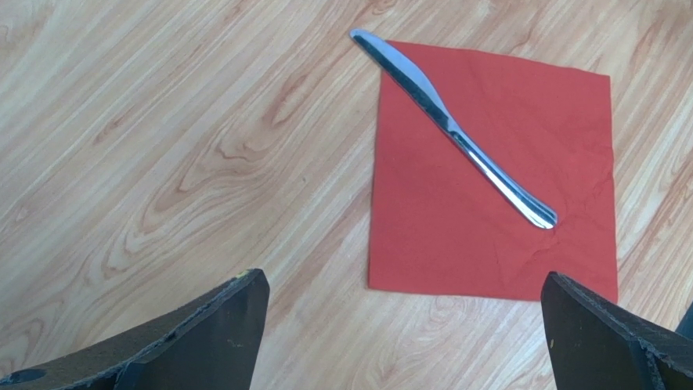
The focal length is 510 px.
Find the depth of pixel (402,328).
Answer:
0.374 m
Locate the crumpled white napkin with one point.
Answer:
I can't tell, because I don't see any crumpled white napkin.
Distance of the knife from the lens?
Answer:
0.405 m
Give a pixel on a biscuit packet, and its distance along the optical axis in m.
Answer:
I can't tell, because I don't see any biscuit packet.
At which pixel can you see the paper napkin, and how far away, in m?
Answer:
(451,241), 0.388 m
